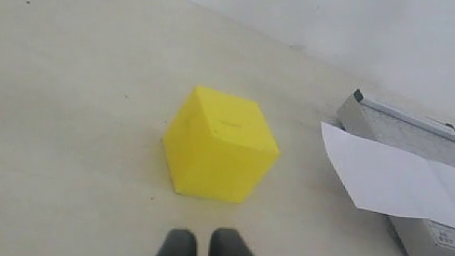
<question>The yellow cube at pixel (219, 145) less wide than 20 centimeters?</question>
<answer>yes</answer>
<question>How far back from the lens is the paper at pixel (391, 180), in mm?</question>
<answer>about 505 millimeters</answer>
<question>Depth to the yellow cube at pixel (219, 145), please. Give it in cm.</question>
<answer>about 37 centimeters</answer>
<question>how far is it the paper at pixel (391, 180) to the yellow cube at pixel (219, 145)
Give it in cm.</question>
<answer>about 22 centimeters</answer>
